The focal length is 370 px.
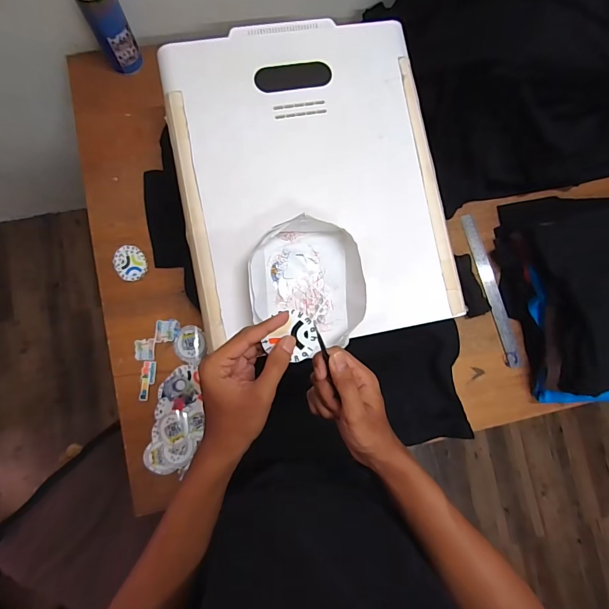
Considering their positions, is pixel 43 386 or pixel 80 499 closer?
pixel 80 499

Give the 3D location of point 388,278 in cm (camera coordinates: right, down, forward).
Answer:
(12.9, -4.0, 56.4)

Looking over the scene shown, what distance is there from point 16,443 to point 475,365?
1611 millimetres

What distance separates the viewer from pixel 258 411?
0.348 meters

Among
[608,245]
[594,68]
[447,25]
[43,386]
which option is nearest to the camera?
[594,68]

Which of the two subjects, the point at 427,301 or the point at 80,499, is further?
the point at 80,499

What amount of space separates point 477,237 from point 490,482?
1202mm

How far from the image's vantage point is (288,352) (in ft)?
1.208

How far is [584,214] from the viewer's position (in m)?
0.785

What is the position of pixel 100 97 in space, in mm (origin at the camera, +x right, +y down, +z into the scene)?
(-409, -415, 735)

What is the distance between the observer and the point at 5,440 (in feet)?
4.514

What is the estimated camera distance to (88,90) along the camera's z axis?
732 millimetres

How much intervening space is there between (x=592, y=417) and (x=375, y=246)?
1.584 meters

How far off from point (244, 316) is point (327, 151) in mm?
291

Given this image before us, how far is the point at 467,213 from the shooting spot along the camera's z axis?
771 millimetres

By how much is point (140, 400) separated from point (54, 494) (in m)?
0.435

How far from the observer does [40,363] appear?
143.8 centimetres

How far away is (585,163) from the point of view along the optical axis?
713mm

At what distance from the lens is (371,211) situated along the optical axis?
0.573 meters

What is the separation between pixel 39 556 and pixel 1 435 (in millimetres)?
797

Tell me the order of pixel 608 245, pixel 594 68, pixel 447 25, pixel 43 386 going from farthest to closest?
pixel 43 386 → pixel 608 245 → pixel 447 25 → pixel 594 68

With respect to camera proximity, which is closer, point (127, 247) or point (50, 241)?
point (127, 247)

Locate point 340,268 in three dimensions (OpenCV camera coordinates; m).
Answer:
(0.054, -0.055, 0.553)
